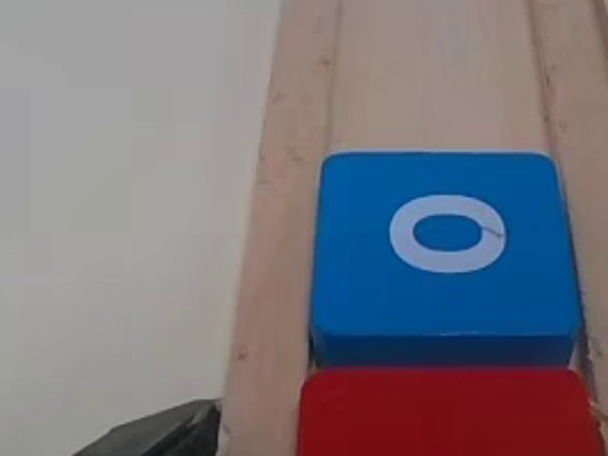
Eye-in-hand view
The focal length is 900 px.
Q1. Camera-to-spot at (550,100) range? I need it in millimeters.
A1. 135 mm.

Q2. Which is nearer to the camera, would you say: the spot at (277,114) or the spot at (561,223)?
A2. The spot at (561,223).

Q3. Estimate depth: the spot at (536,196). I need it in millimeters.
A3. 112 mm.

